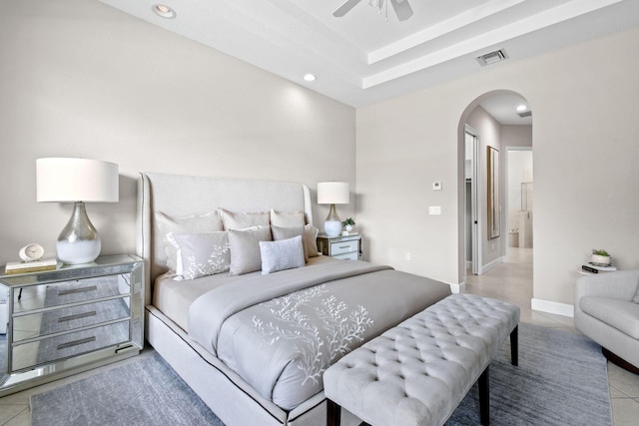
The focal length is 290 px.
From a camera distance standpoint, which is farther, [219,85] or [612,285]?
[219,85]

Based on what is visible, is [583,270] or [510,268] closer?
[583,270]

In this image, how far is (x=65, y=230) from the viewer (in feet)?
6.60

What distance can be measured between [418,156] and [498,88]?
1222 mm

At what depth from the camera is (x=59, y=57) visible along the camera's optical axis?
7.26 ft

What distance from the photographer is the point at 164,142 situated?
2732 millimetres

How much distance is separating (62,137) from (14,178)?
0.43 metres

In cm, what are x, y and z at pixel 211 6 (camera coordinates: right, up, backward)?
(-93, 177, -246)

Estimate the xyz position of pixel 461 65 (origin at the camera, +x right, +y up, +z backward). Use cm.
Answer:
(169, 176, -340)

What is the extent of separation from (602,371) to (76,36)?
465 centimetres

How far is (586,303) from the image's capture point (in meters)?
2.23

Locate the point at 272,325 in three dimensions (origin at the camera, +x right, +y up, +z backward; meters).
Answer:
(-0.23, -0.54, -1.37)

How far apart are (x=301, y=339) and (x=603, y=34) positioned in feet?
13.1

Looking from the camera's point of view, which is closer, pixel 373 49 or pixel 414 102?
pixel 373 49

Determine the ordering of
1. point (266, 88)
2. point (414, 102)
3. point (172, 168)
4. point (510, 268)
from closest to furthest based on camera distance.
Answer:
point (172, 168) → point (266, 88) → point (414, 102) → point (510, 268)

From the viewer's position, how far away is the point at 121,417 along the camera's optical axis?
5.16 feet

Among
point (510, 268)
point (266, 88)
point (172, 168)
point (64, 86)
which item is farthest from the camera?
point (510, 268)

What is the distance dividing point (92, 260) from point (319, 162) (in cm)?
296

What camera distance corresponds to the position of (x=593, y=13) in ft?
8.20

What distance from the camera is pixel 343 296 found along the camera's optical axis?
1.73 meters

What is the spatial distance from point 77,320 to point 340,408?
1.90m

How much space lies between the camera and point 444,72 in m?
3.58

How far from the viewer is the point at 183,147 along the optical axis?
286 cm
